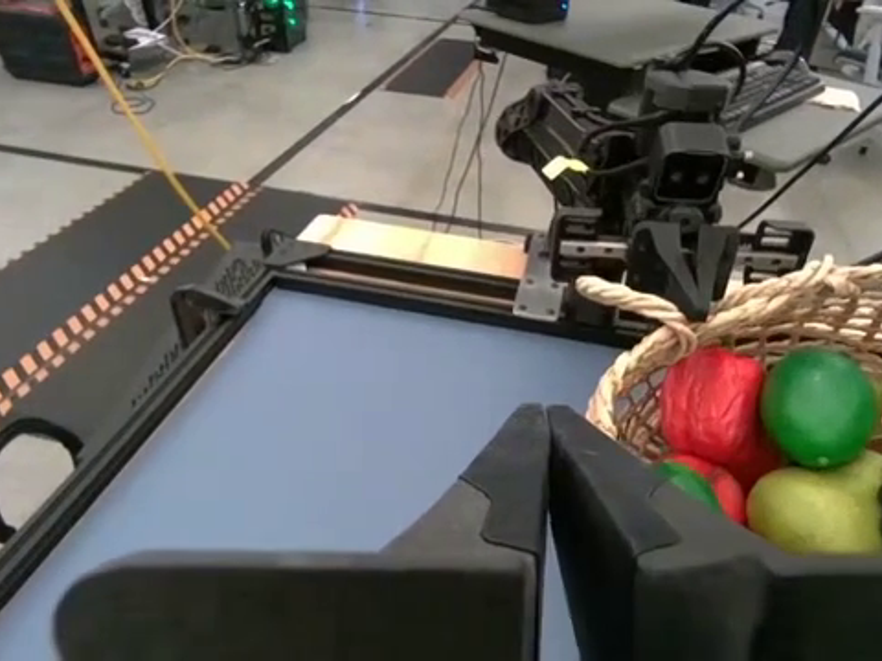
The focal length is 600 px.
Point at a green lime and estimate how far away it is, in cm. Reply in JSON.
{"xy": [820, 414], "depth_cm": 36.5}
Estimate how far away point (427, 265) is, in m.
0.724
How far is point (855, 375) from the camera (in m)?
0.374
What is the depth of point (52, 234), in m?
2.306
